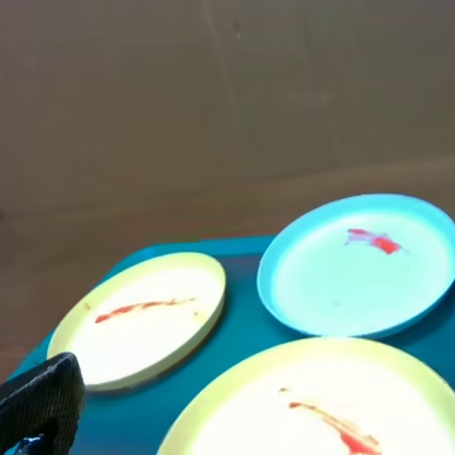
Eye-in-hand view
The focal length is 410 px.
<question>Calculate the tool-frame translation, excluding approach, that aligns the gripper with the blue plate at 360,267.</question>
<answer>78 mm right, 125 mm down</answer>
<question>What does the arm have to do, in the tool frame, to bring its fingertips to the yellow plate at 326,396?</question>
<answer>34 mm right, 152 mm down, 135 mm forward</answer>
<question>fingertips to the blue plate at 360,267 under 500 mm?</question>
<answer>yes</answer>
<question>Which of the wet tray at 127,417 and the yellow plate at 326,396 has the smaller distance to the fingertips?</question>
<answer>the yellow plate</answer>
